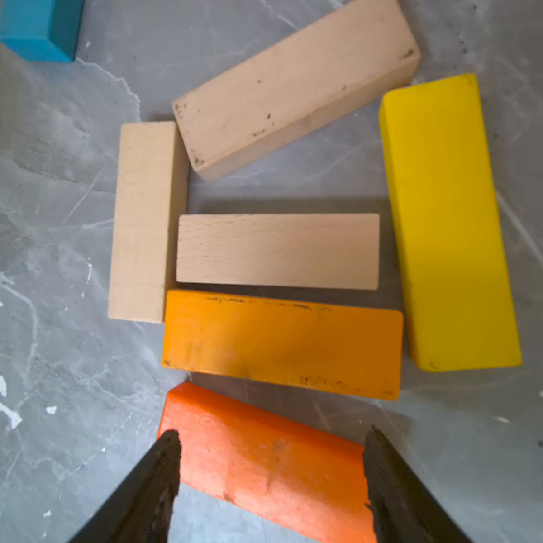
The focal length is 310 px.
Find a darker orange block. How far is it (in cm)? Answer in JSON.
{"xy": [268, 461], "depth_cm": 10.8}
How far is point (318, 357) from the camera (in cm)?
11.1
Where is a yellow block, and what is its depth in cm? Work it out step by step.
Position in the image: (446, 221)
Edge pixels: (423, 84), (469, 369)
Apparent size = √((469 - 423)² + (369 - 84)²) = 289 px
Actual size ≈ 9.1 cm
Distance from the camera = focal length · actual size / apparent size = 310 · 9.1 / 289 = 9.8 cm
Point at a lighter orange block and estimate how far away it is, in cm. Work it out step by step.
Position in the image: (283, 345)
Edge pixels: (165, 333), (401, 355)
Apparent size = √((401 - 165)² + (355 - 333)²) = 237 px
Actual size ≈ 8.8 cm
Distance from the camera = focal length · actual size / apparent size = 310 · 8.8 / 237 = 11.5 cm
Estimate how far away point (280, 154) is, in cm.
13.3
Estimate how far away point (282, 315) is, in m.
0.12
